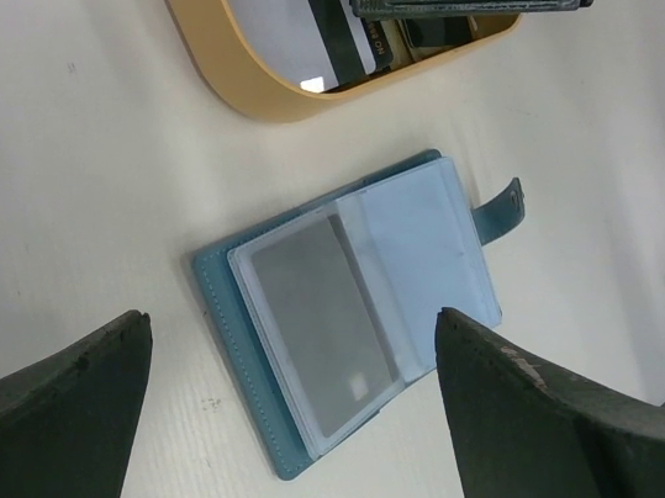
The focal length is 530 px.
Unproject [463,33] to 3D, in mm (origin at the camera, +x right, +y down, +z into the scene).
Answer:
(70, -117, 295)

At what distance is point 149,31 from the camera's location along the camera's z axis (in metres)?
0.21

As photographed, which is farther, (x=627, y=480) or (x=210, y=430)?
(x=210, y=430)

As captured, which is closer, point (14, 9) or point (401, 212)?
point (14, 9)

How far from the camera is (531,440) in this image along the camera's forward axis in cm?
8.9

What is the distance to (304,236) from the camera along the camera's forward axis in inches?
9.08

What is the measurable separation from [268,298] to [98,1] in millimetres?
133

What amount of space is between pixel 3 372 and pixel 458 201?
22.0cm

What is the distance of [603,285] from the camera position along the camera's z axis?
1.271 feet

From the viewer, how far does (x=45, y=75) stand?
18.5 cm

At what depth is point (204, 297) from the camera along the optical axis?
211mm

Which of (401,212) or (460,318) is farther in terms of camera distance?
(401,212)

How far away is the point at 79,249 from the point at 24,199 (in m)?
0.03

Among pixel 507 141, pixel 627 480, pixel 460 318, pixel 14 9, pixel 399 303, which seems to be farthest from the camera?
pixel 507 141

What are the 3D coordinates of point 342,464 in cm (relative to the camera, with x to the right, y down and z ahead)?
(0.4, 9.9, 24.3)

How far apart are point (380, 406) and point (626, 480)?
0.622 ft

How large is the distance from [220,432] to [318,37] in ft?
0.56

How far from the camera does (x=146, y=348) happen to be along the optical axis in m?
0.14

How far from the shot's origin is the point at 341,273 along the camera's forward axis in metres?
0.24

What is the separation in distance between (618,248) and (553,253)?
8.3 cm

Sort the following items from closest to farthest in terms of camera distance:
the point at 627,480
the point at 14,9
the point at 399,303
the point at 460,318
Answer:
1. the point at 627,480
2. the point at 460,318
3. the point at 14,9
4. the point at 399,303

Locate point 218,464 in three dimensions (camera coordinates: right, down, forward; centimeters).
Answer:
(-4.6, 8.6, 20.9)

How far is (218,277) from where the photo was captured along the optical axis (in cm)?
20.7
